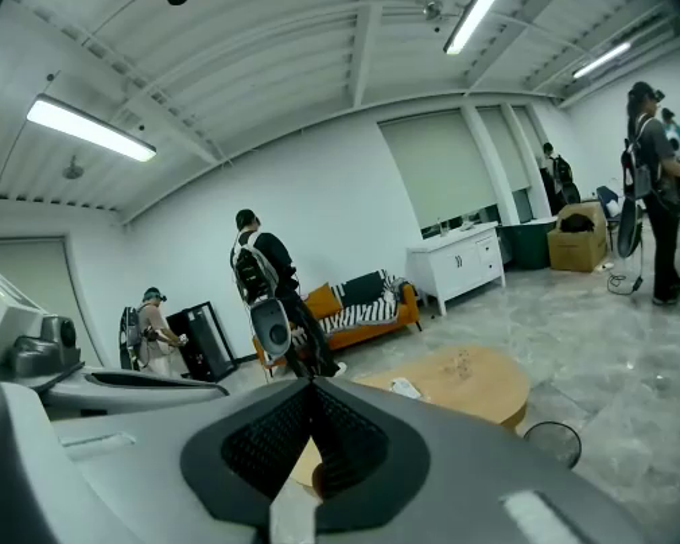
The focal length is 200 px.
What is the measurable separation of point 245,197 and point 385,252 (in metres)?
1.88

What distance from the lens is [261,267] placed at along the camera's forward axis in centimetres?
145.3

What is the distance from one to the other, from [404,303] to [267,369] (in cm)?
174.0

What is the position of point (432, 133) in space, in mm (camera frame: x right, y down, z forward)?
(1358, -1950, 2530)

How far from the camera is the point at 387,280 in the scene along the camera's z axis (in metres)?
2.40

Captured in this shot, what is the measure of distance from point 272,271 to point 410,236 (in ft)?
5.85

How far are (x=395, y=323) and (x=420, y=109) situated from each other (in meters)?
2.85

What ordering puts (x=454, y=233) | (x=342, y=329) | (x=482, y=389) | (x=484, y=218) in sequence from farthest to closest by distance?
(x=484, y=218) → (x=454, y=233) → (x=342, y=329) → (x=482, y=389)

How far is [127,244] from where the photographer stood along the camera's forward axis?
214.4 cm

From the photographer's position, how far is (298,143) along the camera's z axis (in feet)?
7.58

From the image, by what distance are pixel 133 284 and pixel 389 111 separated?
4.41 meters

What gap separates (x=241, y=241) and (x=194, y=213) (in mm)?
1494

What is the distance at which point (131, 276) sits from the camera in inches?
83.89

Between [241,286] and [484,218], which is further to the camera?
[484,218]

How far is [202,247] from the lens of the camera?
2.33 meters

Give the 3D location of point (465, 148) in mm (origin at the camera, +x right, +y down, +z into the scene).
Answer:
(1884, -1809, 2589)

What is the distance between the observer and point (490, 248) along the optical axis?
2.13 m

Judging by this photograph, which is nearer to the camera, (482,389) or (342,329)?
(482,389)

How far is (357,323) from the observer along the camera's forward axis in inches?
74.92

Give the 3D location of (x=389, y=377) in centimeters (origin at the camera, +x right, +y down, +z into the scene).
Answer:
(24.1, 48.8, 88.4)

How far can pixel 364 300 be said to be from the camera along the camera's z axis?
7.947ft

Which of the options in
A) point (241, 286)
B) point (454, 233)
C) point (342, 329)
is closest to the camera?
point (241, 286)

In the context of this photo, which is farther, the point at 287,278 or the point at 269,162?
the point at 269,162
